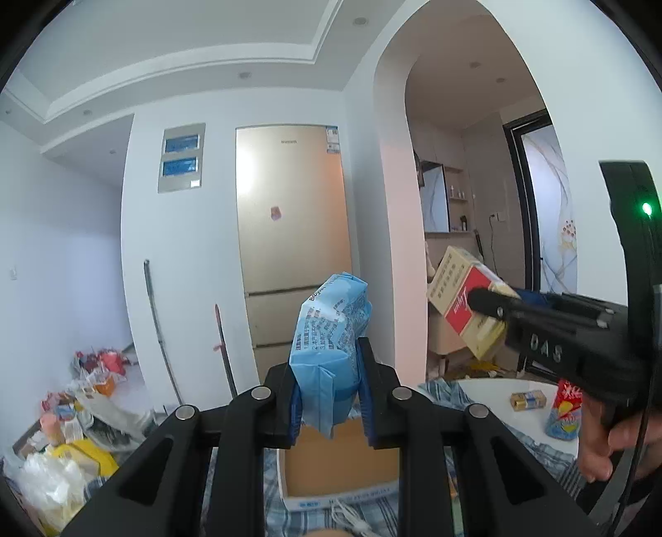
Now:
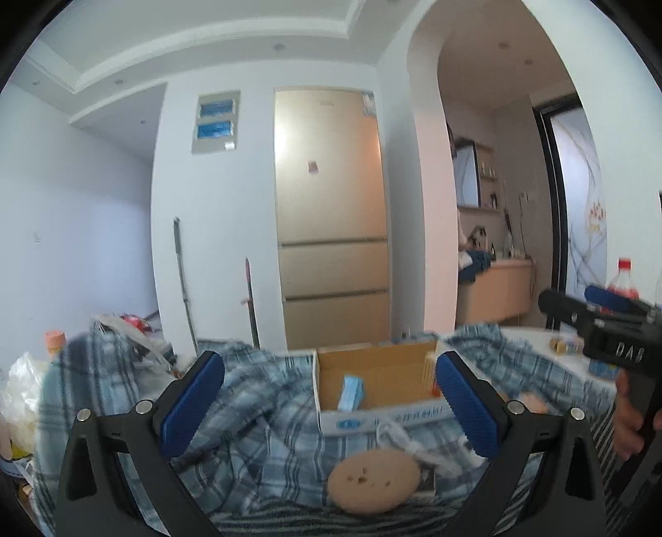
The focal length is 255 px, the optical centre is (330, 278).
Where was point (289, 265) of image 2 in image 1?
[257, 313]
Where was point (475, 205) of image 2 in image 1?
[444, 230]
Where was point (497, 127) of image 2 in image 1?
[467, 147]
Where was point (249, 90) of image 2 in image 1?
[214, 123]
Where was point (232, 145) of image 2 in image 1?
[197, 182]
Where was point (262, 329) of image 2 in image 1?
[236, 373]
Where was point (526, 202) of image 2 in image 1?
[497, 223]
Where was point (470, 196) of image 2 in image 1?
[439, 219]
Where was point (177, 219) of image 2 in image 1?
[146, 261]
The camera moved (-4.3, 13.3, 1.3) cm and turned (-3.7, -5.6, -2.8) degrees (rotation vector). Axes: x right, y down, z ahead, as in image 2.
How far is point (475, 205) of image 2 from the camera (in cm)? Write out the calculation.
Same point in image 1: (444, 230)
Lens distortion: too large to triangulate
Depth by eye: about 179.4 cm
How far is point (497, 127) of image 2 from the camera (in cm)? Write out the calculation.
Same point in image 1: (467, 147)
Lens distortion: too large to triangulate
Depth by eye: about 174.3 cm
